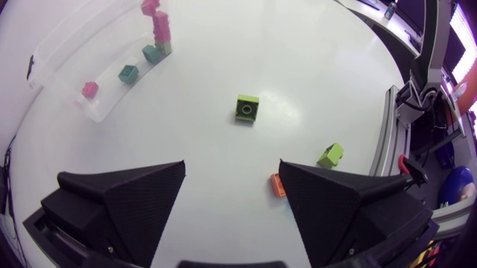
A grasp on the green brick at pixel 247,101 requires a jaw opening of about 3.2 centimetres.
